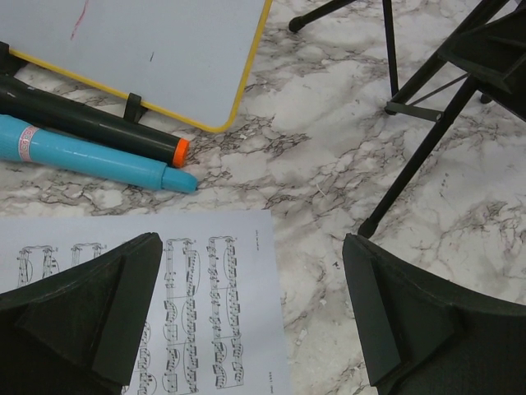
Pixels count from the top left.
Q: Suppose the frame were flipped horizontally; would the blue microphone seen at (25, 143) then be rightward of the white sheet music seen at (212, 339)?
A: Yes
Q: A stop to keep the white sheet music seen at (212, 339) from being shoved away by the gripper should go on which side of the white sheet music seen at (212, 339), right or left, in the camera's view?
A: Left
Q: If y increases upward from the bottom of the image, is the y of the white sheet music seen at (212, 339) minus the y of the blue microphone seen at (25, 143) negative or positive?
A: Negative
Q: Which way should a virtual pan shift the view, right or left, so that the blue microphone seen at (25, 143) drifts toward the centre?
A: Left
